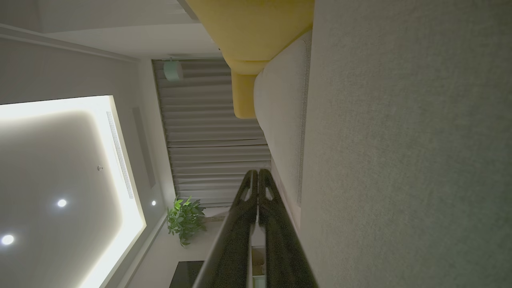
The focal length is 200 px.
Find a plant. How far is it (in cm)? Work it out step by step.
Pixel: (185, 215)
Edge pixels: (167, 224), (203, 218)
Apparent size = sqrt((203 - 167)^2 + (224 - 218)^2) = 36 px
Physical size ≈ 61.0 cm
Depth = focal length * physical size / apparent size = 200 * 61.0 / 36 = 338.9 cm
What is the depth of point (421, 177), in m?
0.13
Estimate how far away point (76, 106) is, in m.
2.20
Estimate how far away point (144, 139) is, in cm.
353.3
